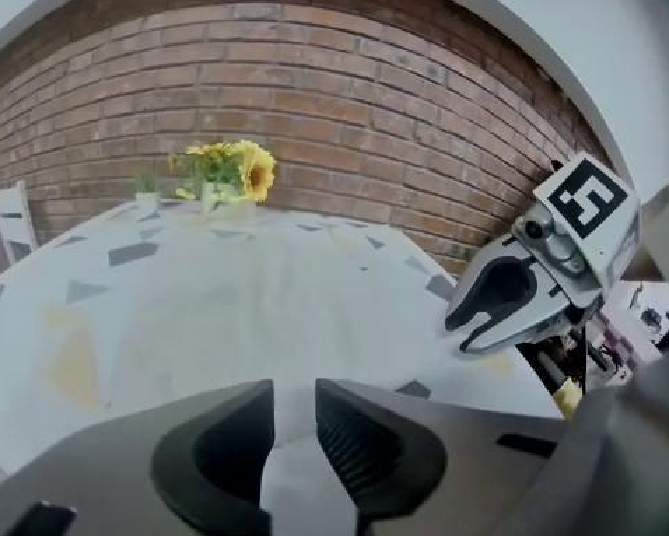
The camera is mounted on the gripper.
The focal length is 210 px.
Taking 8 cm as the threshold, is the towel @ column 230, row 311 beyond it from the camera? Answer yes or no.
Yes.

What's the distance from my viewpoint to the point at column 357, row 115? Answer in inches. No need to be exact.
18 in.

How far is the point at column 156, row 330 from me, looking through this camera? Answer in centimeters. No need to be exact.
Around 14 cm.

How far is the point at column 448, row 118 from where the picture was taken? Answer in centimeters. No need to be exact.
50 cm from the camera.

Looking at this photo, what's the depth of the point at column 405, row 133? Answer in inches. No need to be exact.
20 in, roughly.

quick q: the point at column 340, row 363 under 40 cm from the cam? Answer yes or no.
Yes.

